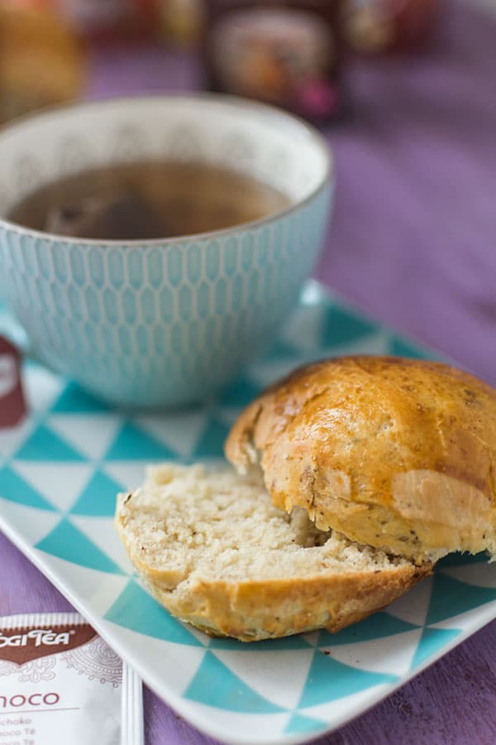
how far away is the torn bread roll half seen at (250, 559) from the camera in this shot
Answer:
356 mm
